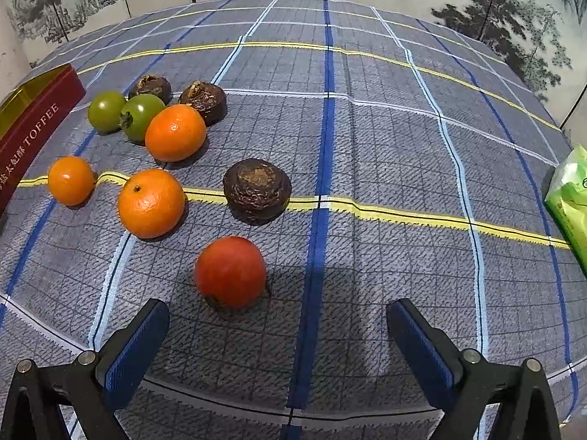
Is the small red tomato at (230, 273) too broad to fit between fingers with a 60 millimeters opening? Format: JSON -> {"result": false}
Which is it in the photo: is the smooth orange fruit at (152, 198) up or down from the small red tomato at (230, 273)? Format: JSON -> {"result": "up"}
For the smooth orange fruit at (152, 198) to end up horizontally centred in the image, which way sideways does it need to move? Format: JSON -> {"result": "right"}
